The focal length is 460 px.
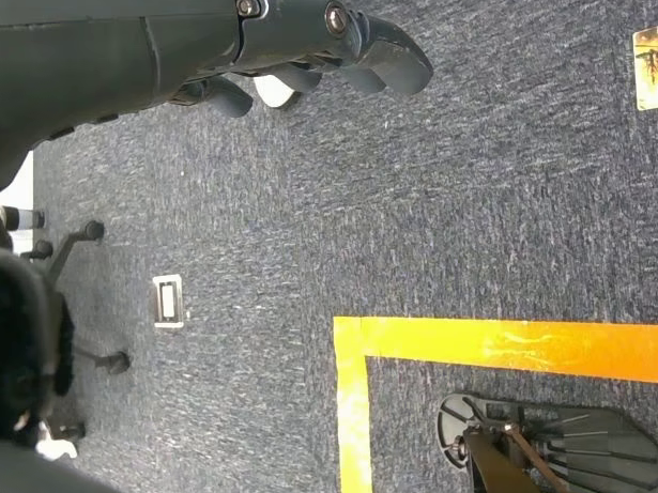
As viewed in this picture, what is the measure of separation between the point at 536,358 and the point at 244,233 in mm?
527

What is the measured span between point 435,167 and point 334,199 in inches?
6.81

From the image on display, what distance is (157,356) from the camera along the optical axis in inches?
40.76

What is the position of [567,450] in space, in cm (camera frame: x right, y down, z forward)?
(25.9, 22.3, 50.6)

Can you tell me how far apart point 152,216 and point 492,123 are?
2.544ft

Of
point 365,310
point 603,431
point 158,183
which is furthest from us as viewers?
point 158,183

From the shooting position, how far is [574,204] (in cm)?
51.1

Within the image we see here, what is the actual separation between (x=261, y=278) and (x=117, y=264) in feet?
1.750

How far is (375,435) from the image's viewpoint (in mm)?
681

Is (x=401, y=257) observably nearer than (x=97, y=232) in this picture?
Yes

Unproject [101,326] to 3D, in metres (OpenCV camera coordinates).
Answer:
(-0.613, 0.216, 1.210)

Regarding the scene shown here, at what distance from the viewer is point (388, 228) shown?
0.659m

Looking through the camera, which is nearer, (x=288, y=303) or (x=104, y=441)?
(x=288, y=303)

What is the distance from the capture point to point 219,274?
89.5cm

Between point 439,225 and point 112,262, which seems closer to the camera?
point 439,225

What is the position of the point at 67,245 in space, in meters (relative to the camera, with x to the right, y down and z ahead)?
(-0.738, -0.003, 1.268)

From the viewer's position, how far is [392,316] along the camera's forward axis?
0.658 m

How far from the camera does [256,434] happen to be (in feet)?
2.741

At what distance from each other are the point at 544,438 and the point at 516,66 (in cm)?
42.9

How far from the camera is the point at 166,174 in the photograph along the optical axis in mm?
1011

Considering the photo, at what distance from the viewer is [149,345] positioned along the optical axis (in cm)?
105.7

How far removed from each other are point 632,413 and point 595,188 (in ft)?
0.774

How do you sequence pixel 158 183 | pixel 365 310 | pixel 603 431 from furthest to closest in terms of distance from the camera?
1. pixel 158 183
2. pixel 365 310
3. pixel 603 431
